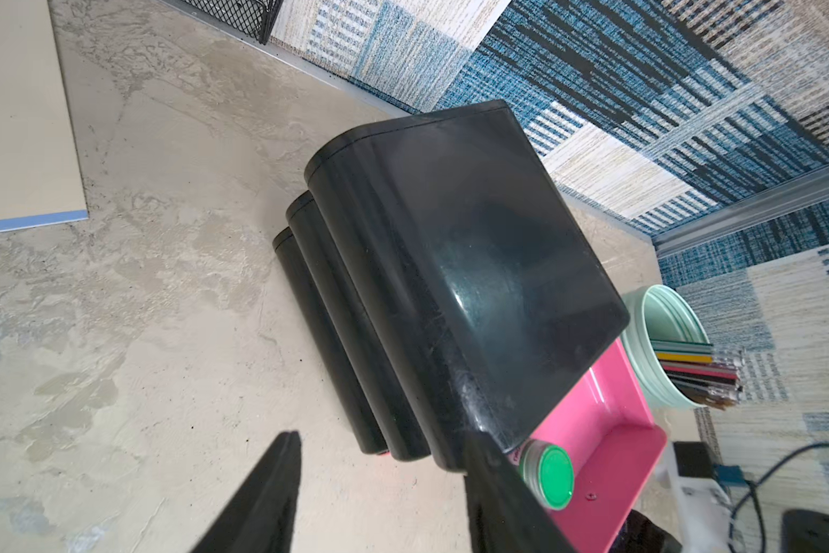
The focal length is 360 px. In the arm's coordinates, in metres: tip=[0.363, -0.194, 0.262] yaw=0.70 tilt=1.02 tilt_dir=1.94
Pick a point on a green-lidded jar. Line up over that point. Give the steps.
Green-lidded jar: pixel (540, 460)
Where the gripper would land: (249, 444)
Offset right in the image ~ 0.148 m
Offset up in the image ~ -0.010 m
Image right, in the arm's axes = (cos(yaw), sin(yaw)) = (cos(0.70), sin(0.70)) = (0.765, 0.644)
Image up, in the arm's axes = (-sin(yaw), cos(yaw)) = (-0.644, 0.765)
Move = offset right * image right + offset up * image up = 0.148 * (0.765, 0.644) + (-0.010) * (-0.644, 0.765) = (0.120, 0.088) m
Goal = tip + move = (0.363, -0.194) + (0.120, 0.088) = (0.483, -0.106) m
Length of the move = sqrt(0.120**2 + 0.088**2) = 0.149 m
Lined up before the move (within 0.02 m)? 0.149 >= 0.02, so no
